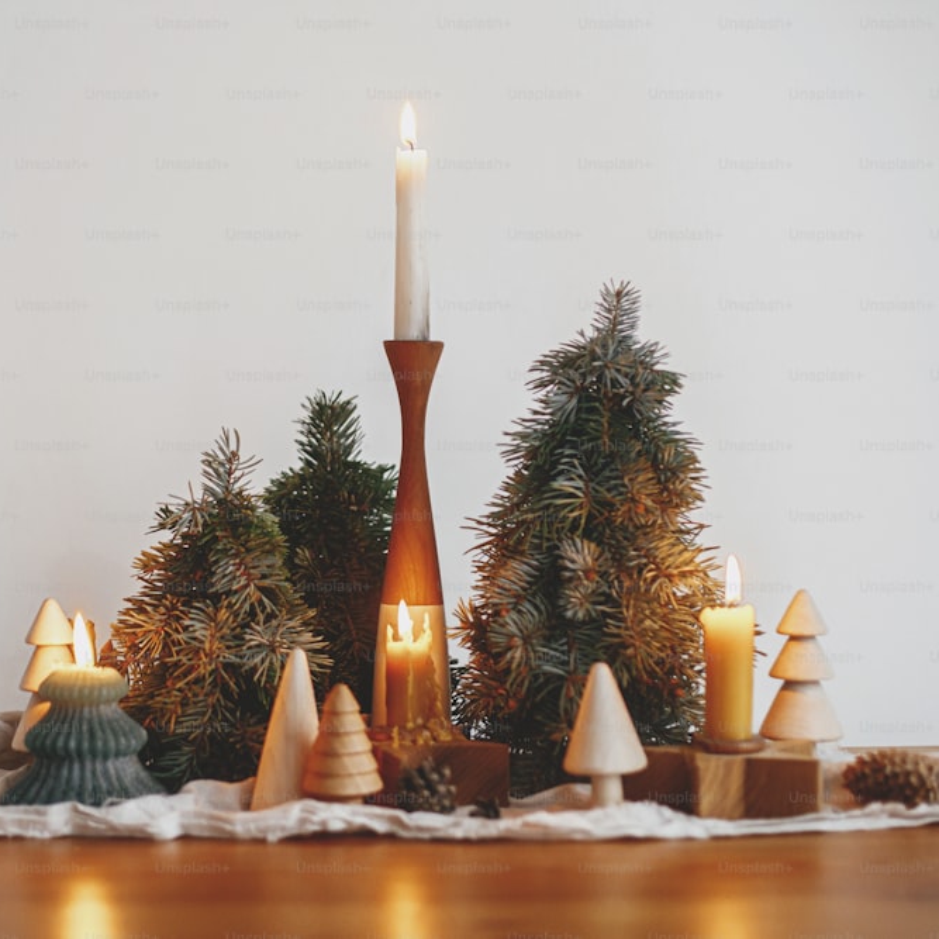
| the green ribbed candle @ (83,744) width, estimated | 9 cm |
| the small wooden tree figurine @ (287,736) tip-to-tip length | 10 cm |
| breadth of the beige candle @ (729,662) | 3 cm |
